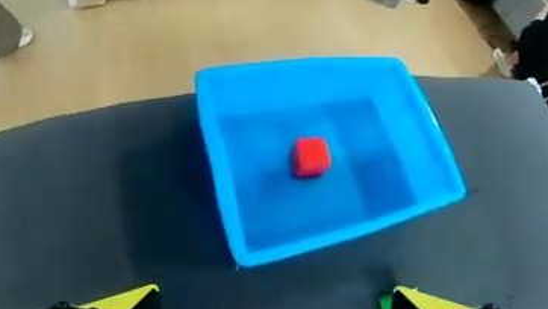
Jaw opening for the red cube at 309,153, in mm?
35 millimetres

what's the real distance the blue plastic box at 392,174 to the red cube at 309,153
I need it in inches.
4.4 inches

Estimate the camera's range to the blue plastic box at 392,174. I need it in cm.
34.0 centimetres

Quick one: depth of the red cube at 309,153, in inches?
11.5 inches

